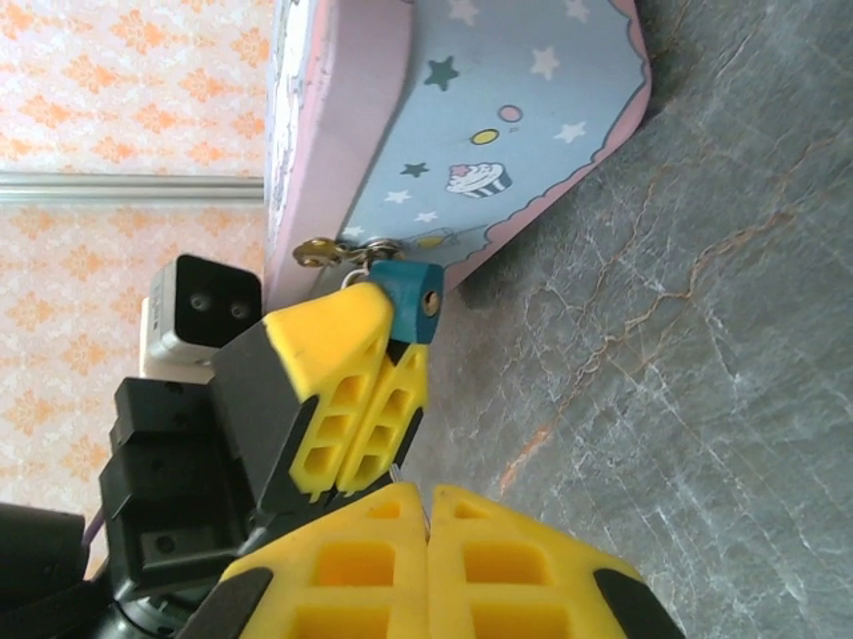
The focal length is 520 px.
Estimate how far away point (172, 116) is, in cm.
71.1
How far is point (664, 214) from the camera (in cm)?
13.6
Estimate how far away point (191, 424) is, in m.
0.175
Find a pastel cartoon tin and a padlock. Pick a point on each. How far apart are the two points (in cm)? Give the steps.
Pastel cartoon tin: pixel (465, 120), depth ≈ 11.8 cm
Padlock: pixel (407, 296), depth ≈ 15.5 cm
Difference in the image plane ≈ 4.1 cm
Depth difference = 15.5 − 11.8 = 3.7 cm
Total distance = √(difference in the image plane² + depth difference²) = √(4.1² + 3.7²) = 5.5 cm
